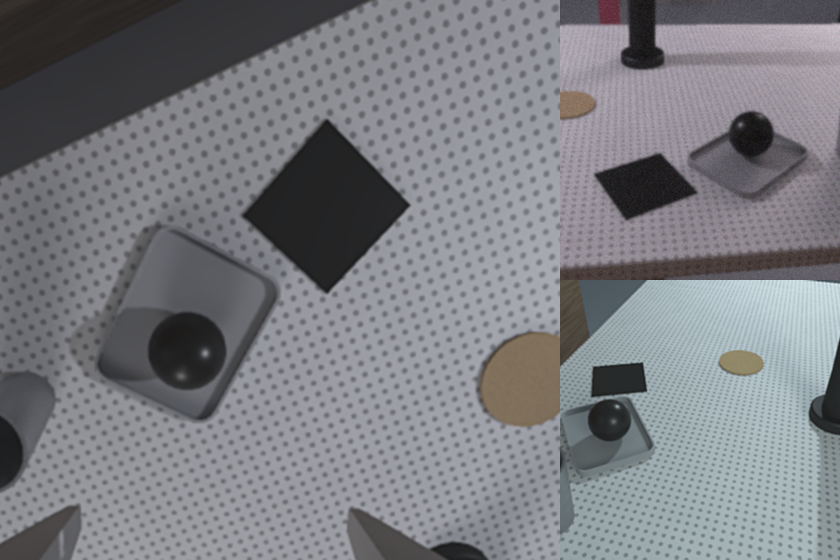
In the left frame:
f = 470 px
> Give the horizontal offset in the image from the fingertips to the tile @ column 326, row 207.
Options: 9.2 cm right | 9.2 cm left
9.2 cm right
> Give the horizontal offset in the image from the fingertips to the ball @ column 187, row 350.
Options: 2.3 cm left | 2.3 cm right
2.3 cm left
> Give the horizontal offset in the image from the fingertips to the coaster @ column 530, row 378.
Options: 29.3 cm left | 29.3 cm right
29.3 cm right
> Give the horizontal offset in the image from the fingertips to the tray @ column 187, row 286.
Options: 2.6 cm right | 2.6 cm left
2.6 cm left
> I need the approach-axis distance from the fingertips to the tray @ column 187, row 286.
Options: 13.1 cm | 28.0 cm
28.0 cm
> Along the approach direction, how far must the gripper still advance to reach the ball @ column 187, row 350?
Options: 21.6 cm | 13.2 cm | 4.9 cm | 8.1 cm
21.6 cm
